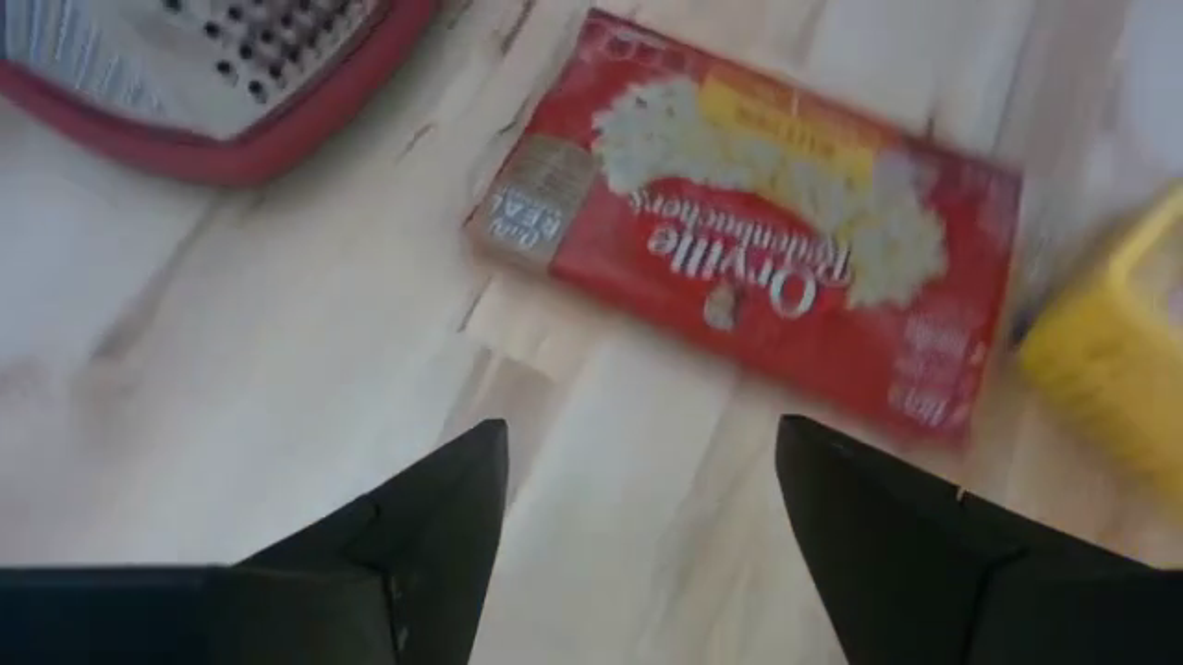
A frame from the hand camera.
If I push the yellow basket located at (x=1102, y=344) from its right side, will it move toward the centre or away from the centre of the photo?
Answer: toward the centre
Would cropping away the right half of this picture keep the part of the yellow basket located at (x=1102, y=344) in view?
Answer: no
